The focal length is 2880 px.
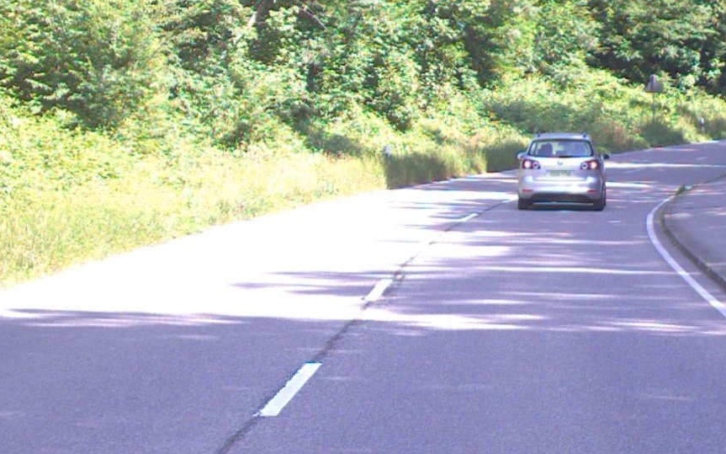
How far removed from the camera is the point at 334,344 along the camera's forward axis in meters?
22.6

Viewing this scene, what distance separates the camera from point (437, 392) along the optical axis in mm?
18468

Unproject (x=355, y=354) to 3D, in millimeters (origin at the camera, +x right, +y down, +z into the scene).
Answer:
(-55, 943, 21658)

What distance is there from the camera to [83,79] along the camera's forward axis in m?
55.0

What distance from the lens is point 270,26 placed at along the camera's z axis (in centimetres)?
6639

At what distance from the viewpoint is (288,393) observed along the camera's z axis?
719 inches

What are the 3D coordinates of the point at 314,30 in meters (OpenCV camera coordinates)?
(-1.26, -5.02, 74.40)

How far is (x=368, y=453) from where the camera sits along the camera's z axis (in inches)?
581

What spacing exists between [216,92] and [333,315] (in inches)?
1556

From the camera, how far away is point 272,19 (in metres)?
66.7

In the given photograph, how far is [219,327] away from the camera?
2436 cm

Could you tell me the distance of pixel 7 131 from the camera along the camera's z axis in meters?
42.0

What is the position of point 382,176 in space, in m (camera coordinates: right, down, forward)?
(0.46, -1.17, 66.82)
